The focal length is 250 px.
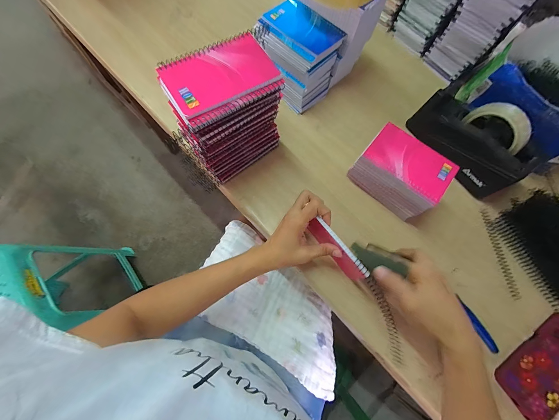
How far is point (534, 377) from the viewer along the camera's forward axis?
0.373 metres

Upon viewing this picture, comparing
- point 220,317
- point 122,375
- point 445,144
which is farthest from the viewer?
point 220,317

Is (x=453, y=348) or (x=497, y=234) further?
(x=497, y=234)

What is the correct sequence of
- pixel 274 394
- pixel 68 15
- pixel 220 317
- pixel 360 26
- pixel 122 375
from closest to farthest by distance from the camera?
pixel 122 375, pixel 274 394, pixel 360 26, pixel 220 317, pixel 68 15

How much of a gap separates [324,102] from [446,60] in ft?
0.932

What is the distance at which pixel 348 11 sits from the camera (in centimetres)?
41.1

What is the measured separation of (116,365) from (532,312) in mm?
586

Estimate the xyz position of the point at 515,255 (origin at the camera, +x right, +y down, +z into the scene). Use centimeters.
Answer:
(40.9, 7.9, 43.6)

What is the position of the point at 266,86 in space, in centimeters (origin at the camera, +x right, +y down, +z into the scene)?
(-1.6, -15.1, 30.8)

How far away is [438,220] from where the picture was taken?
0.444 metres

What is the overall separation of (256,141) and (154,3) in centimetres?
50.6

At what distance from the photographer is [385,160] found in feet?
1.262

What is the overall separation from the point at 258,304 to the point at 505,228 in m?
0.505

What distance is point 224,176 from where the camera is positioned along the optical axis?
1.463ft

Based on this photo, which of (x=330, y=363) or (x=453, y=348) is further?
(x=330, y=363)

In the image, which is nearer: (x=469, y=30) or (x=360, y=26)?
(x=360, y=26)

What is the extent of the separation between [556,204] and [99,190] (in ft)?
5.921

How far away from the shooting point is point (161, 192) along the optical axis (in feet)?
4.592

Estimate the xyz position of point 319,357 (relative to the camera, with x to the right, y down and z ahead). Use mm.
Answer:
(81, 297, 507)

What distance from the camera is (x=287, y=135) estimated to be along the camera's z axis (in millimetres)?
478

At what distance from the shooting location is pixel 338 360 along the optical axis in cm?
105.0

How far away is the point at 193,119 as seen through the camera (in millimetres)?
285

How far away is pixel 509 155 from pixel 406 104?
23.1 cm
